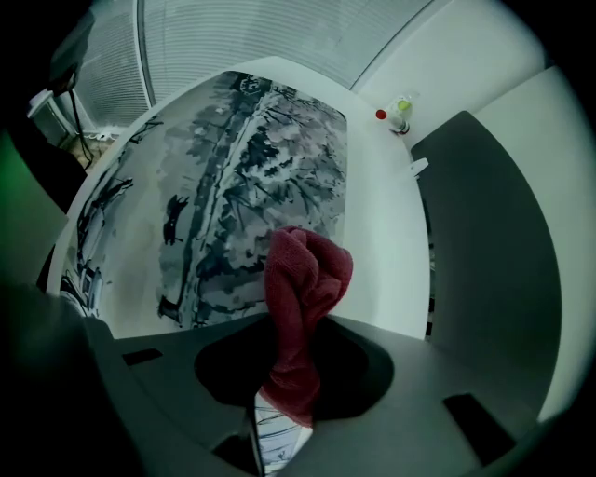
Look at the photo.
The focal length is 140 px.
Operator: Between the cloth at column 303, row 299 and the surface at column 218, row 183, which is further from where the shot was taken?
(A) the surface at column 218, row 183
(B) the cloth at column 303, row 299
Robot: (A)
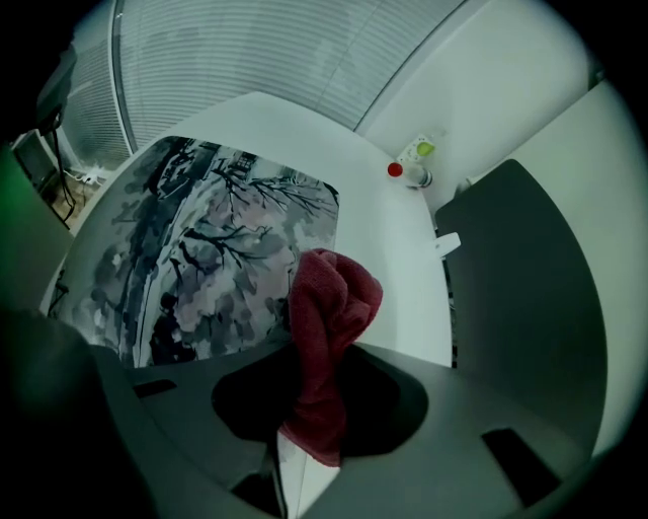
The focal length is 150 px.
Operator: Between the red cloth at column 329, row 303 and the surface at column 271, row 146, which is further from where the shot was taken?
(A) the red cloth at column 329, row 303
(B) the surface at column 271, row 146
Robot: (B)
